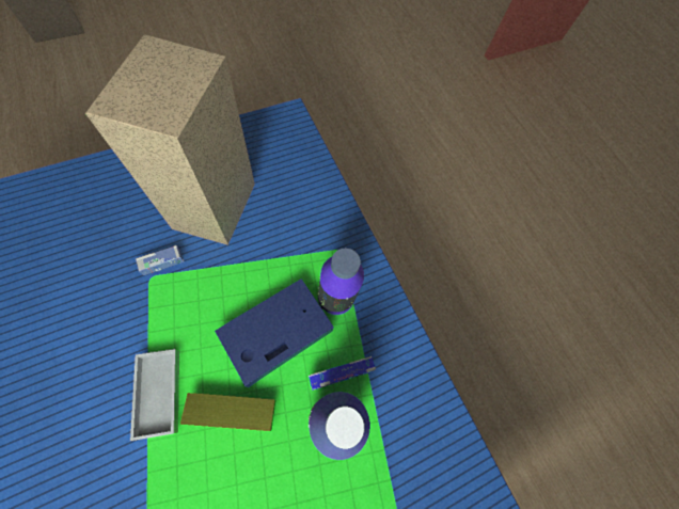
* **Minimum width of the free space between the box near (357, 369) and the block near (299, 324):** 3.1cm
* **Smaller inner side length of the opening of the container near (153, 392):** 4.0cm
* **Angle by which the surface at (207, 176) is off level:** 90 degrees
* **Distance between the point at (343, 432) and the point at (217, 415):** 19.2cm
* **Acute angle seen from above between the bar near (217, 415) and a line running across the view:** 4 degrees
